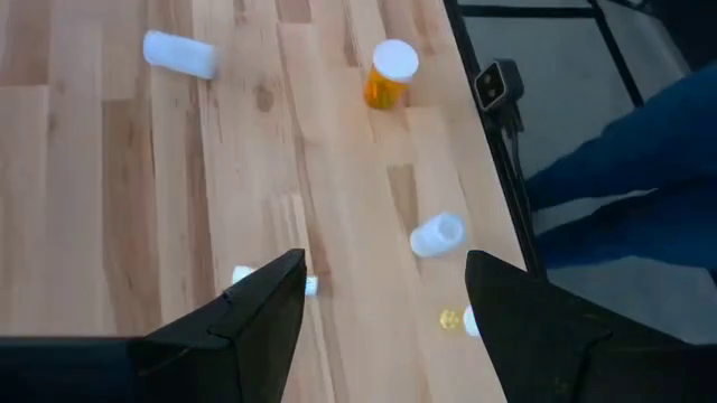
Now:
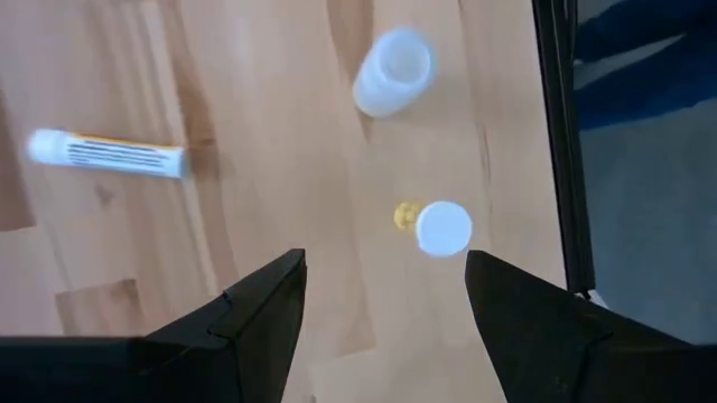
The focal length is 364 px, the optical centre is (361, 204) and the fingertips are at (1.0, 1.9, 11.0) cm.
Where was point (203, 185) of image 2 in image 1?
[323, 300]
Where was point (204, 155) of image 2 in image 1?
[324, 281]
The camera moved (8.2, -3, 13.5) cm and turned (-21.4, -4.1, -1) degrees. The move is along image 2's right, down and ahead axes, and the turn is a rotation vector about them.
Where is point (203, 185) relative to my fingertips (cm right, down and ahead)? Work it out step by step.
Match in image 1: (323, 300)
Lens distortion: small
Corrected for the turn = (323, 300) rotated by (21.4, 4.1, 1) degrees = (350, 161)
Shift in x = 350 - 203 = 147 px
Pixels from centre = 350 - 361 = -11 px
Depth = (focal length × move right - pixels from centre × move ahead) / shift = (364 × 8.2 - (-11) × 13.5) / 147 = (2984.8 - (-148.5)) / 147 = 3133.3 / 147 = 21.3 cm
Right of the camera = (x - centre x) × depth / focal length = (203 - 361) × 21.3 / 364 = -9.2 cm
Down from the camera = (y - centre y) × depth / focal length = (185 - 204) × 21.3 / 364 = -1.1 cm
Offset = (right, down, depth) - fingertips = (-9.2, -1.1, 21.3) - (1.0, 1.9, 11.0) = (-10.2, -3.0, 10.3) cm
Is that point where the fingertips would close? no
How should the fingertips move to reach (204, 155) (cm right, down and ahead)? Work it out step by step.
Match in image 1: (324, 281)
Lens distortion: small
Corrected for the turn = (324, 281) rotated by (21.4, 4.1, 1) degrees = (351, 143)
Shift in x = 351 - 204 = 147 px
Pixels from centre = 351 - 361 = -10 px
Depth = (focal length × move right - pixels from centre × move ahead) / shift = (364 × 8.2 - (-10) × 13.5) / 147 = (2984.8 - (-135)) / 147 = 3119.8 / 147 = 21.2 cm
Right of the camera = (x - centre x) × depth / focal length = (204 - 361) × 21.2 / 364 = -9.1 cm
Down from the camera = (y - centre y) × depth / focal length = (155 - 204) × 21.2 / 364 = -2.9 cm
Offset = (right, down, depth) - fingertips = (-9.1, -2.9, 21.2) - (1.0, 1.9, 11.0) = (-10.1, -4.8, 10.2) cm
Is that point where the fingertips would close? no
